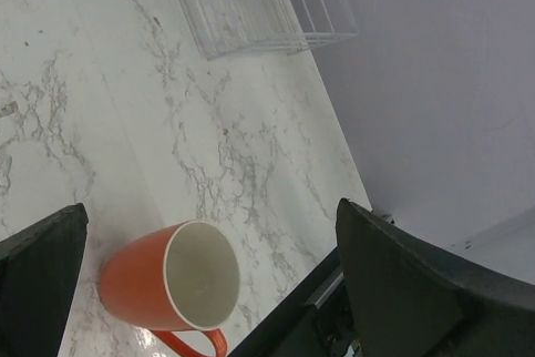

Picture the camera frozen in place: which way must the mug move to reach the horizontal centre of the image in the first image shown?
right
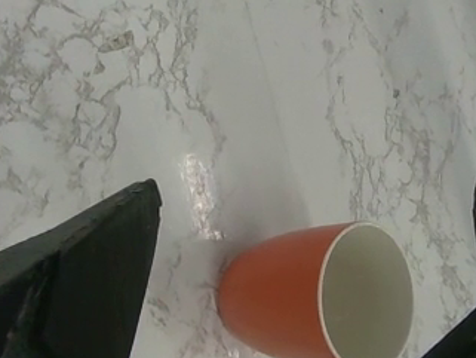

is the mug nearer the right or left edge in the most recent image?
right
